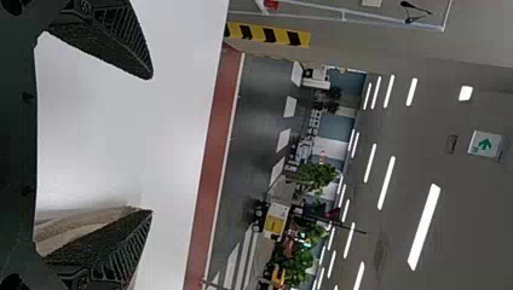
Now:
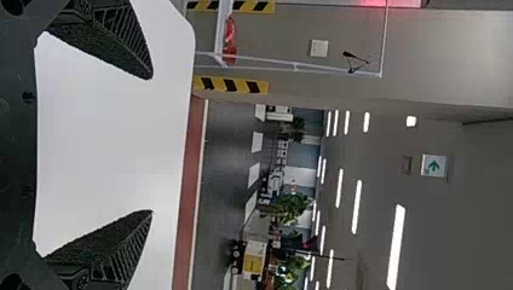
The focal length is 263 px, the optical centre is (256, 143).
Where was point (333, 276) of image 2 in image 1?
[351, 247]
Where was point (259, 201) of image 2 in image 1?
[286, 167]
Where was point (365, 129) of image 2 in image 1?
[409, 103]
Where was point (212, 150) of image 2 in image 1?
[243, 110]
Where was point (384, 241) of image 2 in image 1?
[411, 219]
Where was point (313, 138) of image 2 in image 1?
[349, 110]
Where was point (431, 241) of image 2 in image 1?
[466, 224]
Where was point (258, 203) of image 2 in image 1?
[284, 169]
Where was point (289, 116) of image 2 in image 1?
[326, 84]
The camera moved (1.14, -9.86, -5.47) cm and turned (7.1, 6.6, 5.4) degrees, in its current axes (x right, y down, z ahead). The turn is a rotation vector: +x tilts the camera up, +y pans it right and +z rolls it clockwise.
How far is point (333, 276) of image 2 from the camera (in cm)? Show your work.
Match in image 1: (351, 247)
Lens distortion: small
Without the rotation = (351, 247) rotated by (-7.1, -6.6, -5.4) degrees = (333, 274)
Disparity in y = 274 − 276 = -2 px, too small to triangulate
Estimated depth ≈ 773.7 cm
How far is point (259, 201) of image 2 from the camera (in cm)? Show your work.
Match in image 1: (286, 167)
Lens distortion: small
Without the rotation = (286, 167) rotated by (-7.1, -6.6, -5.4) degrees = (260, 199)
Disparity in y = 199 − 201 = -2 px, too small to triangulate
Estimated depth ≈ 919.1 cm
